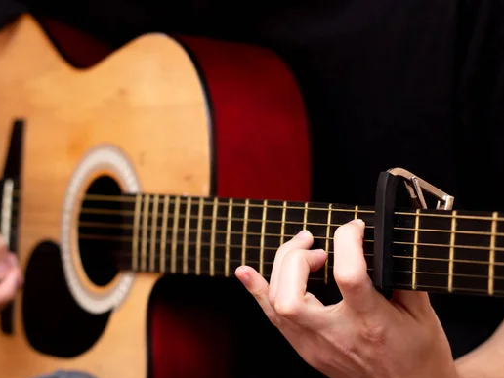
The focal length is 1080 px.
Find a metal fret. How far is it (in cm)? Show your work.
Pixel: (492, 253)
Edges: (489, 294), (494, 212)
Apparent size = sqrt((494 - 489)**2 + (294 - 212)**2) = 82 px
Physical size ~ 4.8 cm
Depth = focal length * physical size / apparent size = 1080 * 4.8 / 82 = 63.2 cm
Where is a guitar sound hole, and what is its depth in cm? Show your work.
Pixel: (102, 231)
Edges: (99, 285), (104, 176)
Apparent size = sqrt((104 - 99)**2 + (285 - 176)**2) = 109 px
Physical size ~ 9.0 cm
Depth = focal length * physical size / apparent size = 1080 * 9.0 / 109 = 89.2 cm
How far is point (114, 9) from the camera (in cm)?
104.4
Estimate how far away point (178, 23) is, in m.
1.002
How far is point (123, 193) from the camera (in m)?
0.867
